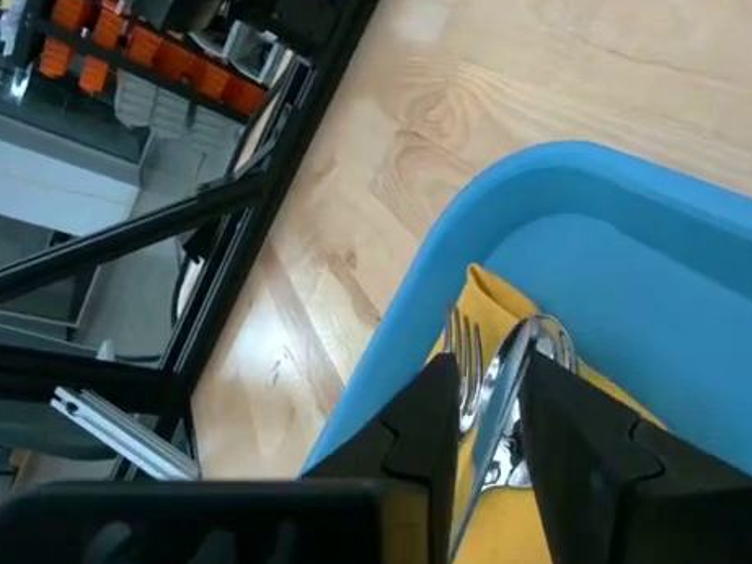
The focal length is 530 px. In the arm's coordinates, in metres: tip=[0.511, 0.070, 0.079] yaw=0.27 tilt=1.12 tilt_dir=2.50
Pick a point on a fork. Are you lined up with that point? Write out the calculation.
Fork: pixel (470, 349)
Where the gripper would land if lowered vertically: (678, 415)
Offset right in the picture ≈ -0.057 m
Offset up in the picture ≈ 0.029 m
Picture right, in the arm's axes = (cos(yaw), sin(yaw)) = (cos(0.27), sin(0.27)) = (0.964, 0.267)
Picture up, in the arm's axes = (-sin(yaw), cos(yaw)) = (-0.267, 0.964)
Move = offset right × picture right + offset up × picture up = -0.057 × (0.964, 0.267) + 0.029 × (-0.267, 0.964) = (-0.063, 0.013) m
Goal = tip + move = (0.511, 0.070) + (-0.063, 0.013) = (0.448, 0.083) m
Length of the move = √((-0.063)² + 0.013²) = 0.064 m
Lined up (within 0.02 m)? 0.064 ≥ 0.02, so no
